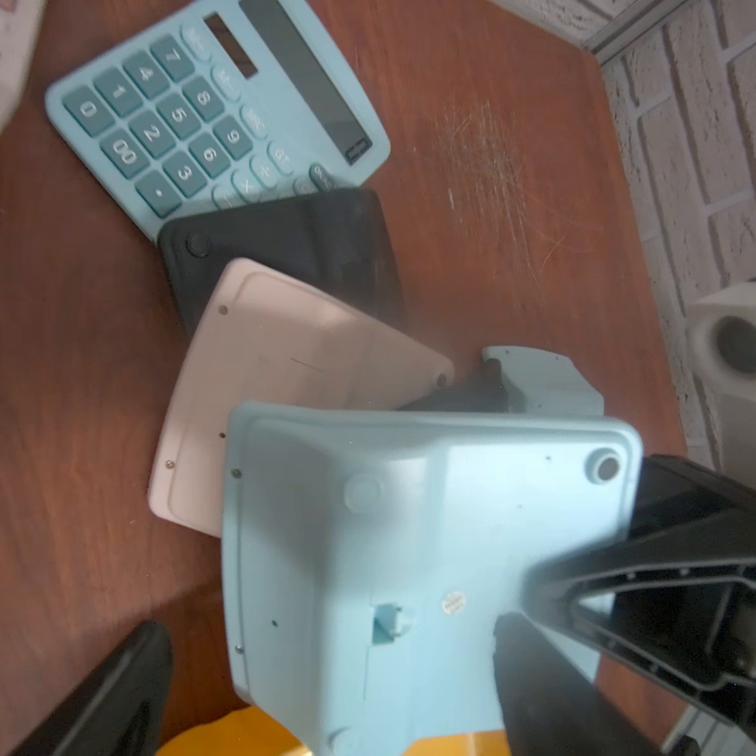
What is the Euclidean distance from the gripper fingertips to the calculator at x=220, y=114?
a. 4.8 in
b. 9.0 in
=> b
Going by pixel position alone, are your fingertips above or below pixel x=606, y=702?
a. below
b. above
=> b
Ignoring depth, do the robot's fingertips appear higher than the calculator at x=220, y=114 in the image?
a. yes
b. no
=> b
